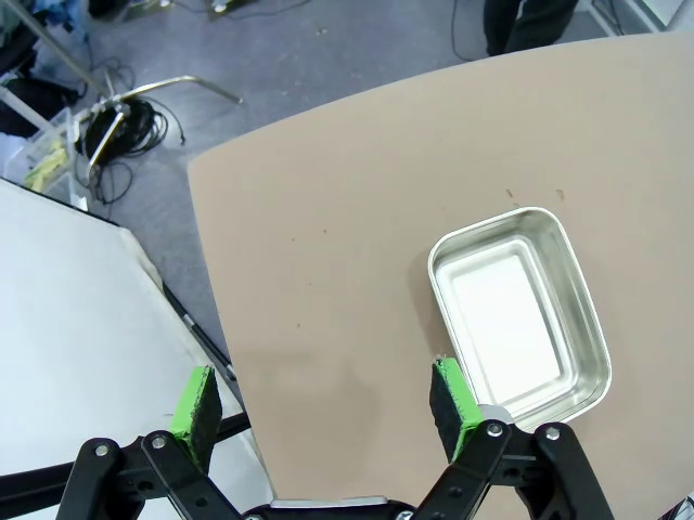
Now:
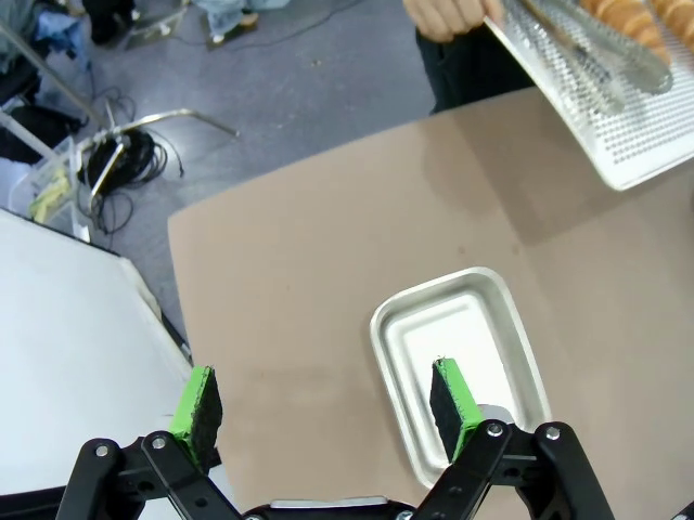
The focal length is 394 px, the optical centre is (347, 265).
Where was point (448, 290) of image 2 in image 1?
[498, 233]
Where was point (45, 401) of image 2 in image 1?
[43, 374]
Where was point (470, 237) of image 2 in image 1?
[516, 181]
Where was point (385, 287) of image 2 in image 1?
[432, 230]
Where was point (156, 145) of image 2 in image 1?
[157, 114]
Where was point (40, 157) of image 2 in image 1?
[36, 129]
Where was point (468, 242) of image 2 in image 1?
[515, 186]
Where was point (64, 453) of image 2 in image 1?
[65, 430]
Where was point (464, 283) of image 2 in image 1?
[515, 226]
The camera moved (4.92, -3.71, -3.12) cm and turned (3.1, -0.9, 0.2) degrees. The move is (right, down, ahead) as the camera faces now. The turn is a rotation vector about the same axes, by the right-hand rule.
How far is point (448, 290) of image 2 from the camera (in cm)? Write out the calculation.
Match in image 1: (498, 233)
Lens distortion: too large to triangulate
Depth ~ 39.1 cm
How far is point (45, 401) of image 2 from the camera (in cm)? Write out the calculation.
Match in image 1: (43, 374)
Lens distortion: too large to triangulate
Depth ~ 61.6 cm
